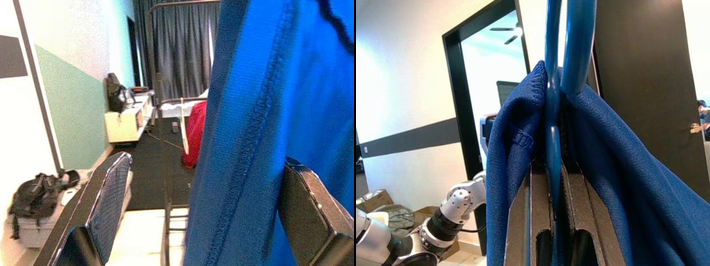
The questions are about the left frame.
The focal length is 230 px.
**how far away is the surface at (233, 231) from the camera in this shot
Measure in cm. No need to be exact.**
10 centimetres

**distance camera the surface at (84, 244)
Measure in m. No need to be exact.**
0.07 metres

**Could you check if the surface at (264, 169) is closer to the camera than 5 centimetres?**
no

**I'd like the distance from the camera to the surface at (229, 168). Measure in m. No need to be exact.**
0.09 metres

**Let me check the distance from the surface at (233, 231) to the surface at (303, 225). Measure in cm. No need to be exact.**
3 centimetres

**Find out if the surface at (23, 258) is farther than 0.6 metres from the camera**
yes

